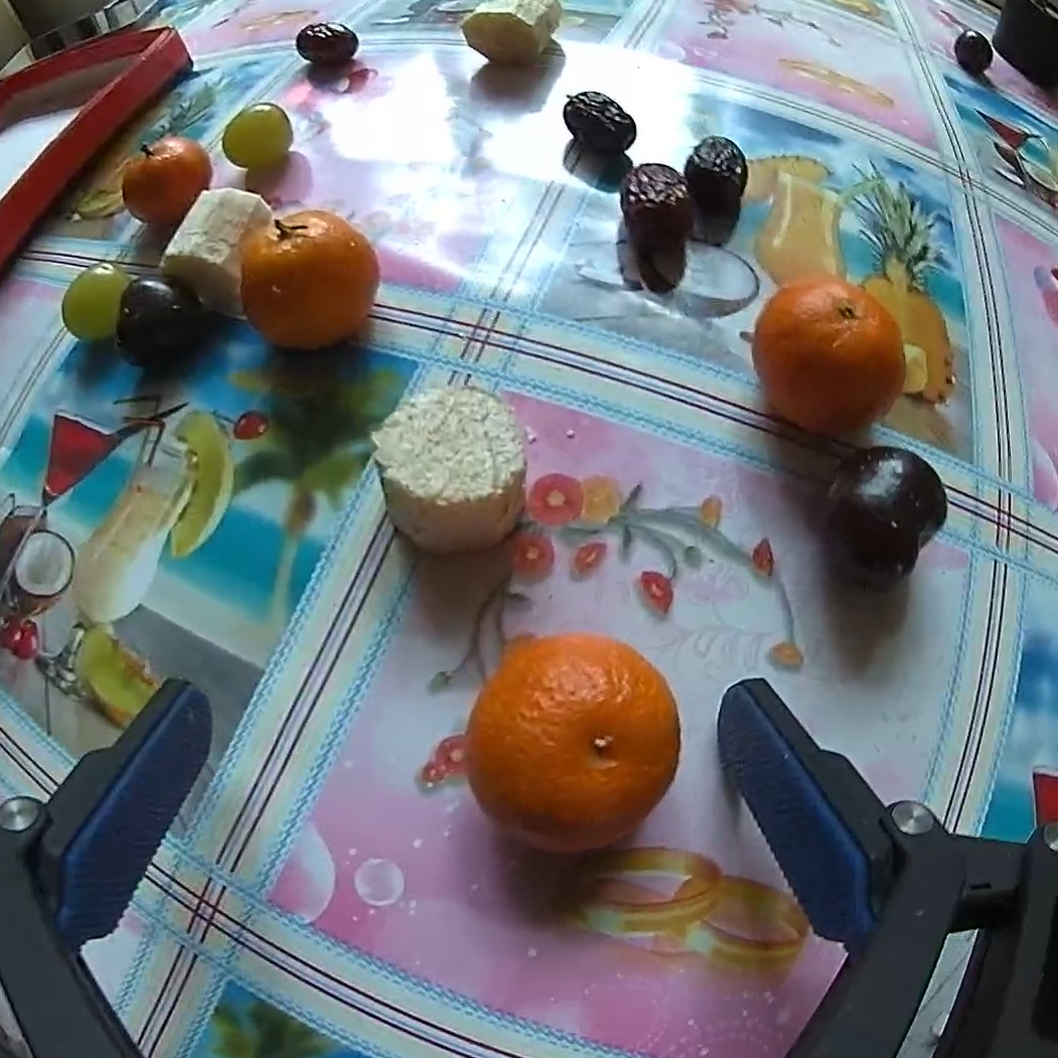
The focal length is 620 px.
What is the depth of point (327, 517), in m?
0.14
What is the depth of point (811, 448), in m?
0.13
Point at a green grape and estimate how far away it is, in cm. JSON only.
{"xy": [257, 138], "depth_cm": 17.6}
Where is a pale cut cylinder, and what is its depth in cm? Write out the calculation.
Position in the image: (453, 465)
Opposite edges: (446, 387), (454, 551)
Size in pixels = √((454 - 446)² + (551 - 387)²) = 164 px
Real size ≈ 3.3 cm
Depth = focal length · real size / size in pixels = 620 · 3.3 / 164 = 12.5 cm
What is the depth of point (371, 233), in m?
0.17
